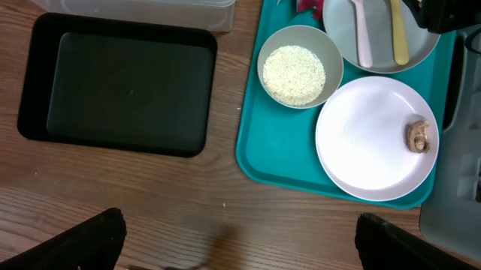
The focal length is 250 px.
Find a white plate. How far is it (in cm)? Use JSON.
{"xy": [371, 165], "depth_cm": 37.6}
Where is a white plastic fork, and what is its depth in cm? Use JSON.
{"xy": [364, 55], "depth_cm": 38.4}
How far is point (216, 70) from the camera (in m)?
0.39
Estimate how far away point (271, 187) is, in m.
0.38
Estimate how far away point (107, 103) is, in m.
0.38
